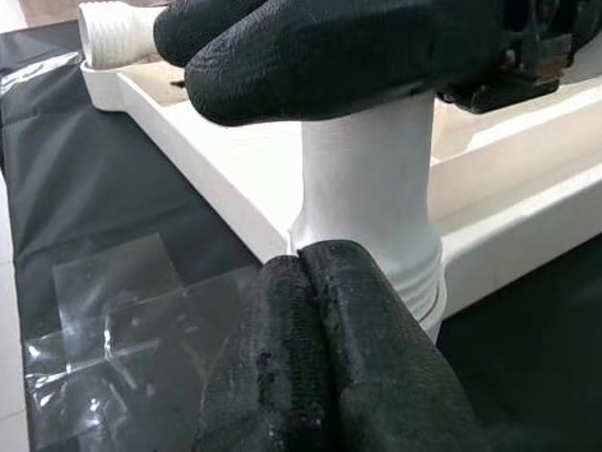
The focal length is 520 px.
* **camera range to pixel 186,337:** 21.3 cm.
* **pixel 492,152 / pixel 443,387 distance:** 17.0 cm.
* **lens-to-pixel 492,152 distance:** 21.3 cm.
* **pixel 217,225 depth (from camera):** 27.7 cm.
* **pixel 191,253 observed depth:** 25.8 cm.
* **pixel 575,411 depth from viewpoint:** 17.8 cm.
